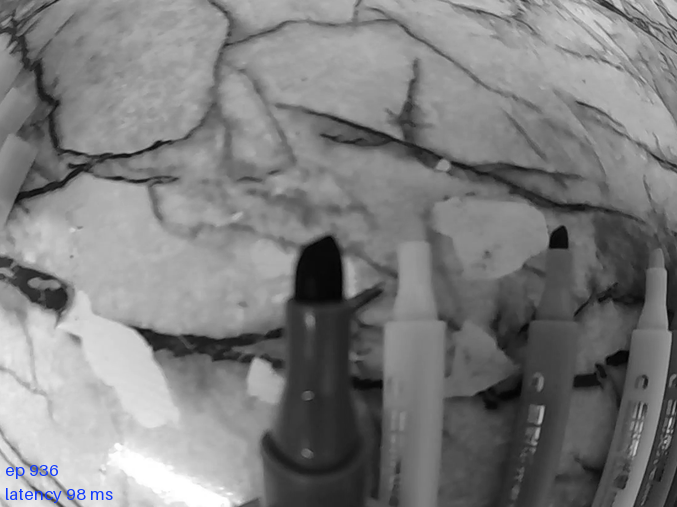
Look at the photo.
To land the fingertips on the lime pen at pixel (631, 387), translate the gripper 9.1 centimetres to the right, 1.4 centimetres up and 0.7 centimetres forward.
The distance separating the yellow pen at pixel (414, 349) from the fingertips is 3.8 centimetres.
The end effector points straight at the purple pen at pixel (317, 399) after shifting 0.2 centimetres to the left and 4.0 centimetres up.
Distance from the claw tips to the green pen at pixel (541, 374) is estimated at 6.0 centimetres.
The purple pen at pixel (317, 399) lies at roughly 6.1 centimetres from the camera.
